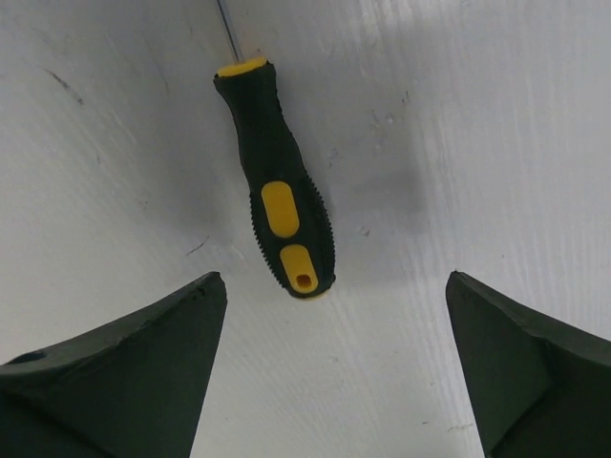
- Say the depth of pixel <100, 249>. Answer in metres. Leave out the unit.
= 0.169
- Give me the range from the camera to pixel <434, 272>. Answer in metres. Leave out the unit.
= 0.178
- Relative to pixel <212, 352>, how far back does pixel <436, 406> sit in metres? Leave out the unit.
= 0.098
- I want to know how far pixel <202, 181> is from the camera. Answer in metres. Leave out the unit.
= 0.153
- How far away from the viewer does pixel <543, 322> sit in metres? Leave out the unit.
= 0.092
